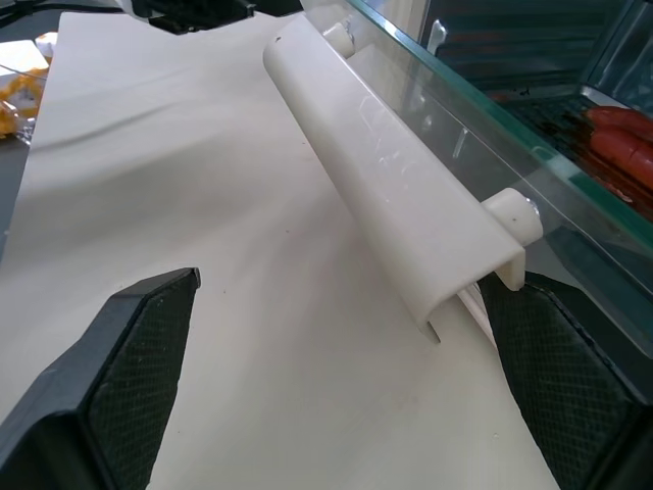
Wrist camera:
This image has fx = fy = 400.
<question>Depth check: which is nearer the camera, the surface at (420, 413) or the surface at (534, 221)?
A) the surface at (420, 413) B) the surface at (534, 221)</question>
<answer>B)</answer>
<question>Need to know the nearer one: the surface at (399, 259) or the surface at (109, 125).
A) the surface at (399, 259) B) the surface at (109, 125)</question>
<answer>A)</answer>
<question>How far does the surface at (400, 154) sit from the surface at (399, 259) in mm? No need to be exact.</question>
<answer>28 mm.</answer>
<question>Is the camera more than 200 mm away from the surface at (400, 154)?
A) Yes B) No</question>
<answer>B)</answer>
<question>Tell me the distance from the camera to the surface at (492, 262).
A) 77 mm B) 111 mm C) 160 mm D) 231 mm</question>
<answer>A)</answer>
<question>I want to know how far the surface at (531, 358) is from the camera.
A) 14 mm B) 24 mm C) 75 mm D) 43 mm</question>
<answer>C)</answer>
